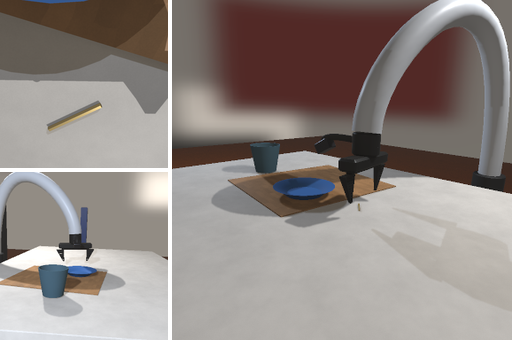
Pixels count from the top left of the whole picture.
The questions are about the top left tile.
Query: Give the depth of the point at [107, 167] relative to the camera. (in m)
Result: 0.164
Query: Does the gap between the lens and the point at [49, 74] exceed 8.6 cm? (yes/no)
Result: Yes
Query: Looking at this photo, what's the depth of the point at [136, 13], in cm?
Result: 10.6
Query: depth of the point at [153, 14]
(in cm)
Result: 10.6
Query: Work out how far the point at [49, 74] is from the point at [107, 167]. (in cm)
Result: 8.7
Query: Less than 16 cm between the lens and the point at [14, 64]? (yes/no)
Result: Yes
